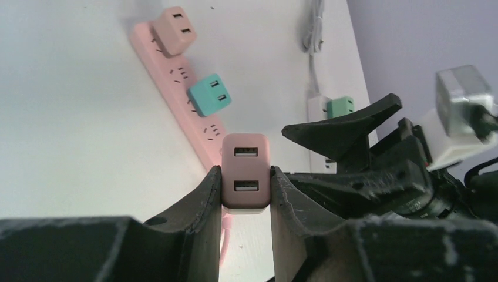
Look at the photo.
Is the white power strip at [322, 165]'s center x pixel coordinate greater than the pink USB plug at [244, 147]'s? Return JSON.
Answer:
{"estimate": "yes"}
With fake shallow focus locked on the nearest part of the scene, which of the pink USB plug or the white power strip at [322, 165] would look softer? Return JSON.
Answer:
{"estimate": "the white power strip"}
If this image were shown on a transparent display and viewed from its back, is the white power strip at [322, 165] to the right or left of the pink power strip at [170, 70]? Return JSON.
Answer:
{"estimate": "left"}
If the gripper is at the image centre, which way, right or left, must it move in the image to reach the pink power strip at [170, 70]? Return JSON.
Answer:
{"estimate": "left"}
